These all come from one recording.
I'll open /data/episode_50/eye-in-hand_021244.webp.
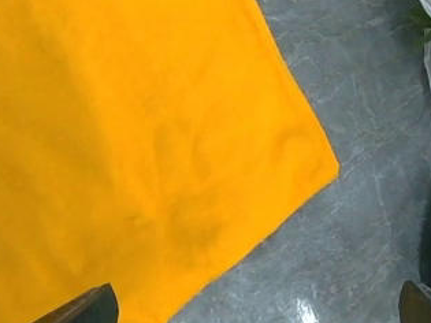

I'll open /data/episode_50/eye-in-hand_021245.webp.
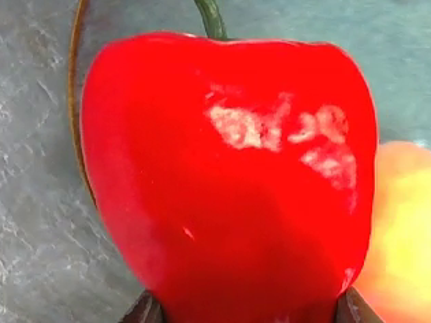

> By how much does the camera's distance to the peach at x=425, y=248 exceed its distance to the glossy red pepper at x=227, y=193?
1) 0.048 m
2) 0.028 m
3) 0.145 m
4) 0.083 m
1) 0.048 m
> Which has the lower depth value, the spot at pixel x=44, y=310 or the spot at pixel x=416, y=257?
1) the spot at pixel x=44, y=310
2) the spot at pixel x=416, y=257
2) the spot at pixel x=416, y=257
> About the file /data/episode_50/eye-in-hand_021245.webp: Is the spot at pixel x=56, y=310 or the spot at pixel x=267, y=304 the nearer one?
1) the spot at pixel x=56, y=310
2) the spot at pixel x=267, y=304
2) the spot at pixel x=267, y=304
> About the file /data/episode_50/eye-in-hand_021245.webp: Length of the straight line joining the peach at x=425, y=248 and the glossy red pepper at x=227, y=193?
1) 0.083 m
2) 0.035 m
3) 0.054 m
1) 0.083 m
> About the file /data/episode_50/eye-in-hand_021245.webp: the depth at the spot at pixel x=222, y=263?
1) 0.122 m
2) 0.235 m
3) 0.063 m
1) 0.122 m
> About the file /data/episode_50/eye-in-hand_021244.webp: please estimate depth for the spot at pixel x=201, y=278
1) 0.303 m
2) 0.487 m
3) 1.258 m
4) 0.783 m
1) 0.303 m
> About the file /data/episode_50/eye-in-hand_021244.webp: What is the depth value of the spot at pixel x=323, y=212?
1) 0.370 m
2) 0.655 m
1) 0.370 m
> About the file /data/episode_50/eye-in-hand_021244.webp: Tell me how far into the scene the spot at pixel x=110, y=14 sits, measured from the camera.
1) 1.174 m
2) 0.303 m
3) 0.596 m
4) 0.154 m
2) 0.303 m
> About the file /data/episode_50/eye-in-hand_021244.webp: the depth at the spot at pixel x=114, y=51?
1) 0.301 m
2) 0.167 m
1) 0.301 m
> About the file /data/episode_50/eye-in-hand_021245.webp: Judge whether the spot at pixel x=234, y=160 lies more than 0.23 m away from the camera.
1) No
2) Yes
1) No
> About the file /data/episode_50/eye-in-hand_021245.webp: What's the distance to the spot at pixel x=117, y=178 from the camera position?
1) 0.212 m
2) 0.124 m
2) 0.124 m
